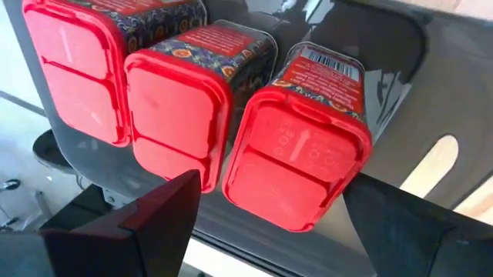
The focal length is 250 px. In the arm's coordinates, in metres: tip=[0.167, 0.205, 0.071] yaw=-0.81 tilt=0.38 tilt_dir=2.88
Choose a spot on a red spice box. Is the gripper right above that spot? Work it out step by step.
Red spice box: at (196, 76)
Spot straight below the gripper: (271, 184)
Error right in the image ≈ -0.027 m
Error up in the image ≈ 0.047 m
Image right, in the arm's axes = (cos(yaw), sin(yaw)) = (cos(-0.81), sin(-0.81)) = (0.689, -0.724)
Image up, in the arm's axes = (-sin(yaw), cos(yaw)) = (0.724, 0.689)
Move = error right × image right + error up × image up = -0.027 × (0.689, -0.724) + 0.047 × (0.724, 0.689) = (0.015, 0.052) m
Goal = tip + move = (0.167, 0.205) + (0.015, 0.052) = (0.182, 0.257) m
Length of the move = √(0.015² + 0.052²) = 0.054 m
Lined up (within 0.02 m)? 0.054 ≥ 0.02, so no
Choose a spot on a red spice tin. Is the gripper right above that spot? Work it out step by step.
Red spice tin: at (300, 154)
Spot straight below the gripper: (271, 184)
Error right in the image ≈ 0.012 m
Error up in the image ≈ 0.023 m
Image right, in the arm's axes = (cos(yaw), sin(yaw)) = (cos(-0.81), sin(-0.81)) = (0.689, -0.724)
Image up, in the arm's axes = (-sin(yaw), cos(yaw)) = (0.724, 0.689)
Move = error right × image right + error up × image up = 0.012 × (0.689, -0.724) + 0.023 × (0.724, 0.689) = (0.025, 0.007) m
Goal = tip + move = (0.167, 0.205) + (0.025, 0.007) = (0.192, 0.212) m
Length of the move = √(0.025² + 0.007²) = 0.026 m
Lined up (within 0.02 m)? 0.026 ≥ 0.02, so no
